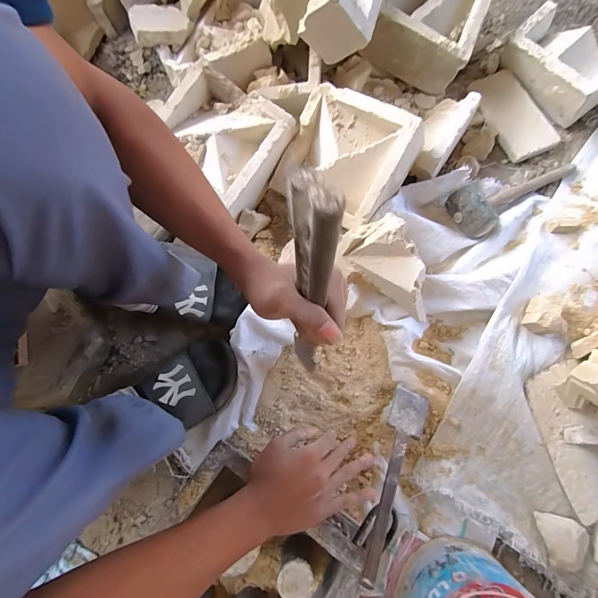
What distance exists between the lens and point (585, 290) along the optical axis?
22.59 inches

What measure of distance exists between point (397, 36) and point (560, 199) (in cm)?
44.6

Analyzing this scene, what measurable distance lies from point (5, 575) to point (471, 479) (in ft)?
1.849

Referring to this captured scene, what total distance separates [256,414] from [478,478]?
0.375 m

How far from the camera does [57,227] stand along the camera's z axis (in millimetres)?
187

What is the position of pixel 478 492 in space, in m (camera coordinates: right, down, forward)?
(0.284, 0.308, 0.492)

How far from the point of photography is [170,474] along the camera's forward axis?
513mm

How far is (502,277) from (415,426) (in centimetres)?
30.2

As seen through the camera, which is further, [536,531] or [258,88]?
[258,88]

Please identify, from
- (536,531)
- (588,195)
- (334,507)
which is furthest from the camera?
(588,195)

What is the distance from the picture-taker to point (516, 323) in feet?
1.819

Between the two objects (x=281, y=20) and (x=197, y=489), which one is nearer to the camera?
(x=197, y=489)

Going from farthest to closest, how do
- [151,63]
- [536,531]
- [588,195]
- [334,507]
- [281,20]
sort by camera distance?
[151,63], [588,195], [281,20], [536,531], [334,507]

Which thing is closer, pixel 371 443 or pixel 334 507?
pixel 334 507

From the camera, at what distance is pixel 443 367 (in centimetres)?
54.1

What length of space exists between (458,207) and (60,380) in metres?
0.739

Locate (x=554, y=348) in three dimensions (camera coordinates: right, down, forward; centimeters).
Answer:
(44.8, 8.9, 55.2)

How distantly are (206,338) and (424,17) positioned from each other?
27.77 inches

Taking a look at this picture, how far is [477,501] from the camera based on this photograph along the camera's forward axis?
0.484 meters

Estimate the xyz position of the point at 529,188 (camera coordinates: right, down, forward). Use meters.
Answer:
(0.457, -0.217, 0.634)

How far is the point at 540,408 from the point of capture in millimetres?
519

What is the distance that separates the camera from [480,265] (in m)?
0.594

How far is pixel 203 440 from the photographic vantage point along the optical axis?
1.741ft
